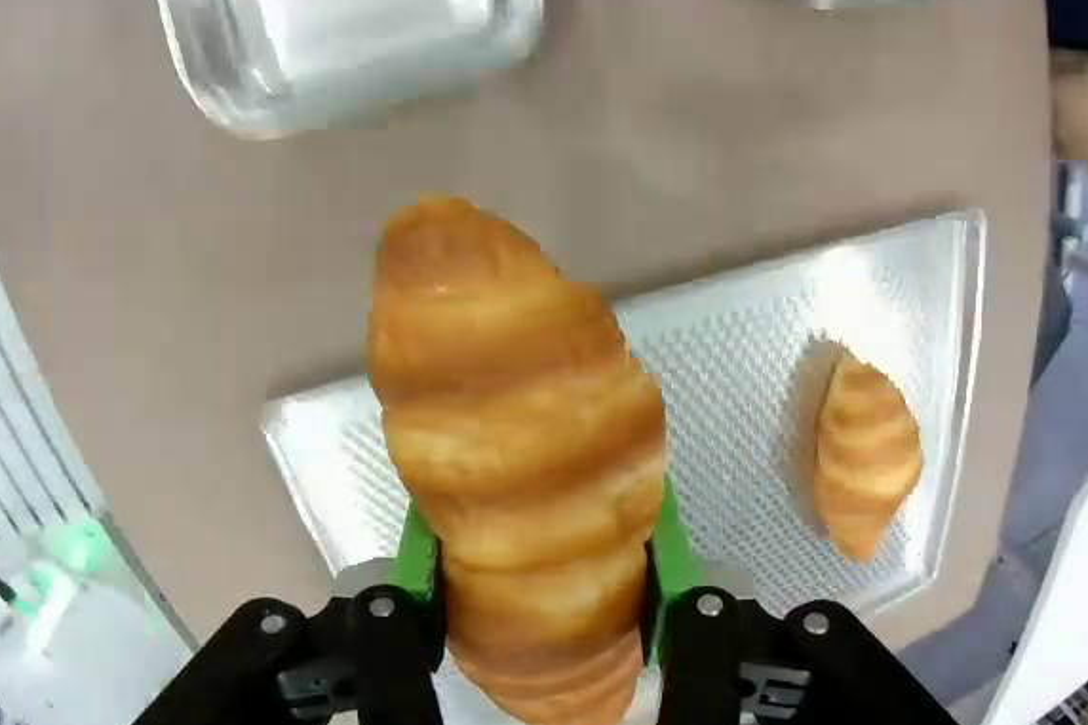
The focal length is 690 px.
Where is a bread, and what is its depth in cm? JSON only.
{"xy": [525, 434], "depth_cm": 10.6}
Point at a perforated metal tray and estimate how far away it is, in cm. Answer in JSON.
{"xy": [737, 341], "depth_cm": 34.6}
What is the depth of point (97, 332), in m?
0.276
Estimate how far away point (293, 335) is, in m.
0.298
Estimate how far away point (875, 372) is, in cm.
34.4
